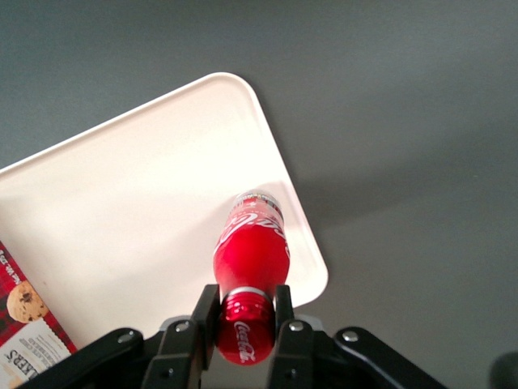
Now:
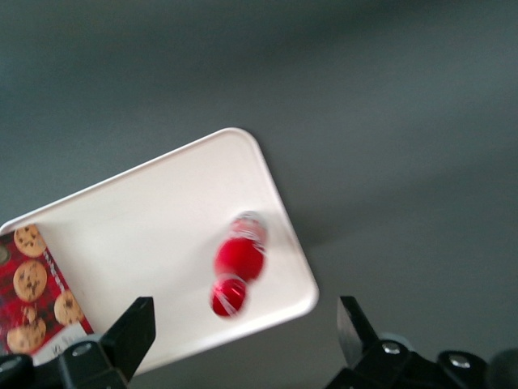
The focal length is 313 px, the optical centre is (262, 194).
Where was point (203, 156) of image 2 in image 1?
[187, 111]
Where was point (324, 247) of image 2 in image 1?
[337, 222]
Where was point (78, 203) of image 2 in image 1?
[27, 173]
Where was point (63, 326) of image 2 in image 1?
[21, 324]
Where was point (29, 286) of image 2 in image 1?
out of view
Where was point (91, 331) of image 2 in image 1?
[59, 328]
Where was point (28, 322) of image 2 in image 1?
out of view
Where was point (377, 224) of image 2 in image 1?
[401, 194]
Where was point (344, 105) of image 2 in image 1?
[367, 43]
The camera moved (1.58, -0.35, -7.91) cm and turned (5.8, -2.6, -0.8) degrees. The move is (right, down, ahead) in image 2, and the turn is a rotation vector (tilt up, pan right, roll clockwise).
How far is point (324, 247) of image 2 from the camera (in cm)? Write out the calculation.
In image 1: (337, 222)
Lens distortion: small
Without the rotation = (337, 222) rotated by (-5.8, 2.6, 0.8) degrees = (353, 256)
Parallax in x = 353 - 324 = 29 px
Pixels from centre = 353 - 262 = 91 px
Depth = (focal length * move right - pixels from centre * move ahead) / parallax = (313 * 1.58 - 91 * (-7.91)) / 29 = (494.54 - (-719.81)) / 29 = 1214.35 / 29 = 41.9 cm
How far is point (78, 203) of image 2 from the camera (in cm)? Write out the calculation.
In image 1: (27, 173)
Lens distortion: small
Without the rotation = (27, 173) rotated by (-5.8, 2.6, 0.8) degrees = (49, 202)
Parallax in x = 49 - 78 = -29 px
Pixels from centre = 49 - 262 = -213 px
Depth = (focal length * move right - pixels from centre * move ahead) / parallax = (313 * 1.58 - (-213) * (-7.91)) / (-29) = (494.54 - 1684.83) / (-29) = -1190.29 / (-29) = 41.0 cm
